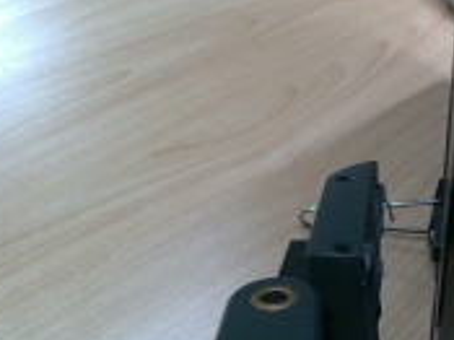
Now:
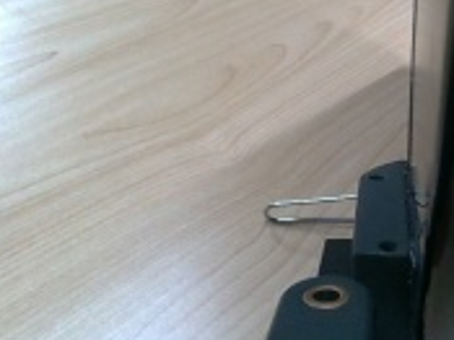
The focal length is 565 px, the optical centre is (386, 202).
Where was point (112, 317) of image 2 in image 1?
[183, 333]
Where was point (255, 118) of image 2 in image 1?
[316, 137]
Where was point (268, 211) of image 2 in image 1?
hidden
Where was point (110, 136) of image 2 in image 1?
[179, 154]
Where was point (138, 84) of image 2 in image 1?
[205, 103]
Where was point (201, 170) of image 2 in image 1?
[265, 188]
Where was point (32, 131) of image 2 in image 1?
[107, 148]
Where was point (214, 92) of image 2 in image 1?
[276, 111]
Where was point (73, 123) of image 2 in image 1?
[145, 141]
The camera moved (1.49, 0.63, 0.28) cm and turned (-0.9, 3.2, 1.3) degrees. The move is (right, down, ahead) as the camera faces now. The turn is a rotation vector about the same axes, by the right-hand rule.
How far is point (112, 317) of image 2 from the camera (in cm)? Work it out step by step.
Match in image 1: (183, 333)
Lens distortion: small
With the camera's turn undone = (183, 333) rotated by (0.9, -3.2, -1.3) degrees = (150, 331)
Parallax in x = 150 − 112 = 38 px
Pixels from centre = 150 − 386 = -236 px
Depth = (focal length × move right − pixels from centre × move ahead) / parallax = (565 × 1.49 − (-236) × 0.28) / 38 = (841.85 − (-66.08)) / 38 = 907.93 / 38 = 23.9 cm
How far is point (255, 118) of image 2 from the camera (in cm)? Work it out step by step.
Match in image 1: (316, 137)
Lens distortion: small
With the camera's turn undone = (316, 137) rotated by (0.9, -3.2, -1.3) degrees = (282, 129)
Parallax in x = 282 − 255 = 27 px
Pixels from centre = 282 − 386 = -104 px
Depth = (focal length × move right − pixels from centre × move ahead) / parallax = (565 × 1.49 − (-104) × 0.28) / 27 = (841.85 − (-29.12)) / 27 = 870.97 / 27 = 32.3 cm
